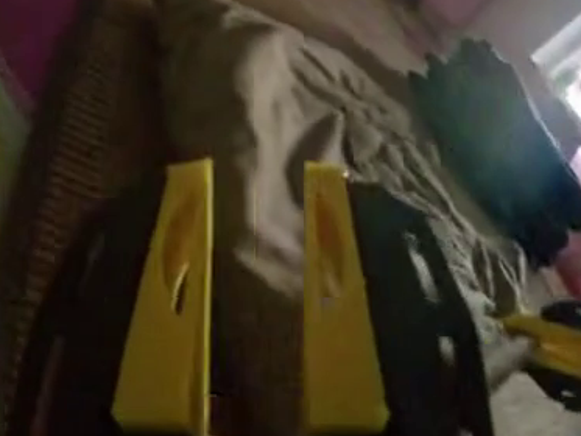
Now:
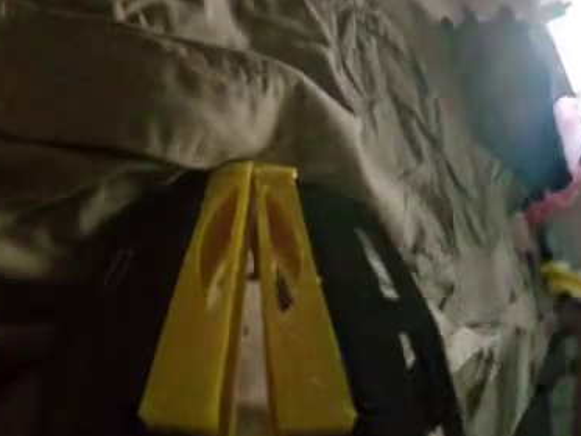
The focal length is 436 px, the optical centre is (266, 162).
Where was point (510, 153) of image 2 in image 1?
[503, 196]
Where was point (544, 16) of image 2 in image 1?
[556, 87]
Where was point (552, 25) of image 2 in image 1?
[568, 96]
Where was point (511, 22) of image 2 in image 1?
[484, 60]
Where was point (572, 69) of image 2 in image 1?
out of view
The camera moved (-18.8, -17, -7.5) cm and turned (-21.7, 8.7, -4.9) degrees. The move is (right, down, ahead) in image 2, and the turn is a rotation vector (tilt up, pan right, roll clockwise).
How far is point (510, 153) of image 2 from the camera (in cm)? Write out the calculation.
Match in image 1: (503, 196)
Lens distortion: too large to triangulate
Depth by eye ≈ 82.9 cm
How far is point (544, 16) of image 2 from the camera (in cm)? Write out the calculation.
Match in image 1: (556, 87)
Lens distortion: too large to triangulate
Depth by eye ≈ 165.0 cm
